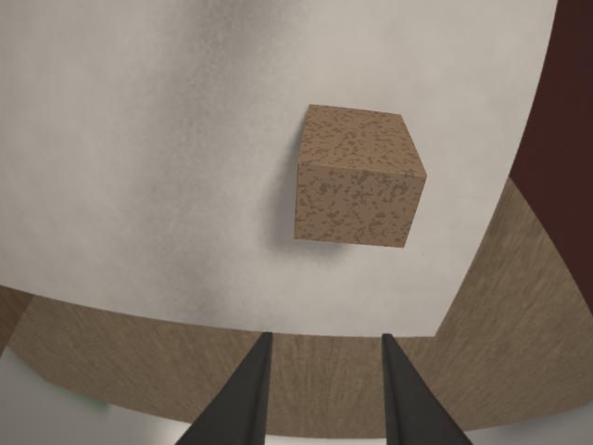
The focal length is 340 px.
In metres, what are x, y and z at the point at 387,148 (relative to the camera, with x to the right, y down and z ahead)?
(0.056, -0.046, 0.200)

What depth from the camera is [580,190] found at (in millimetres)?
511

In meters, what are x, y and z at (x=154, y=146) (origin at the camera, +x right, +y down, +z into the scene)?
(-0.132, -0.070, 0.288)

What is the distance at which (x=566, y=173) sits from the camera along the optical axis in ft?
1.831

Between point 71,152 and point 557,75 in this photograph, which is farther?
point 557,75

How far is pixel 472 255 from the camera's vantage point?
339 millimetres

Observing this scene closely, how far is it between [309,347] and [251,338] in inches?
15.30

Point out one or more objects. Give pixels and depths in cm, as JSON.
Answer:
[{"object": "box", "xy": [357, 178], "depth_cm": 18.3}]

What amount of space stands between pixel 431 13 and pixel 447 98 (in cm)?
7.0

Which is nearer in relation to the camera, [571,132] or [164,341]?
[571,132]

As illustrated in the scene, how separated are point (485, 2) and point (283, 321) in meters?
0.426

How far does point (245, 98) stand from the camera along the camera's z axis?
25.4 cm

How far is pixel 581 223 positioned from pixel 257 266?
632 mm

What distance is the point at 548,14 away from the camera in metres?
0.172

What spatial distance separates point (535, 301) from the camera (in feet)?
5.532

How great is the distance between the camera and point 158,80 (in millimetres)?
247

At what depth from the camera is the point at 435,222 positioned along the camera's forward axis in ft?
1.031

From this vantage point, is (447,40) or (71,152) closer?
(447,40)
